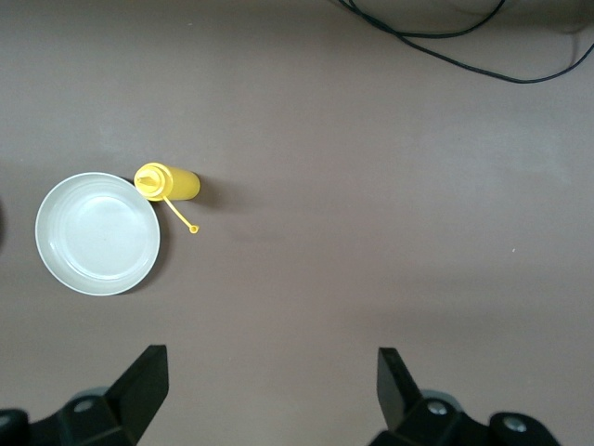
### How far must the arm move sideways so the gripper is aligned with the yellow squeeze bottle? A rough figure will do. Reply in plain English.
It comes to 16 cm to the left.

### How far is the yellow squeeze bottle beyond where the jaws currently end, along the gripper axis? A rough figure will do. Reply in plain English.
I'd say 29 cm.

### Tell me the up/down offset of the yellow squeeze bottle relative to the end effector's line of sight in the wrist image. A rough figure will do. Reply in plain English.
8 cm up in the tool frame.

